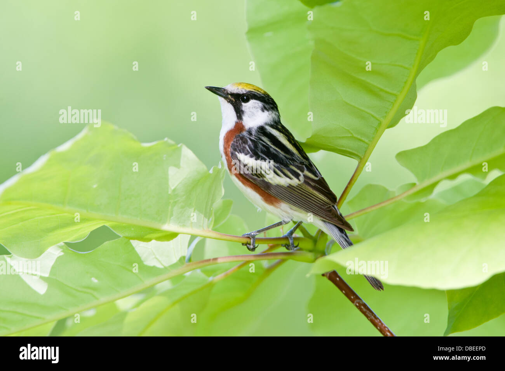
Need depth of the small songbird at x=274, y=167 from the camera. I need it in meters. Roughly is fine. ~0.29 m
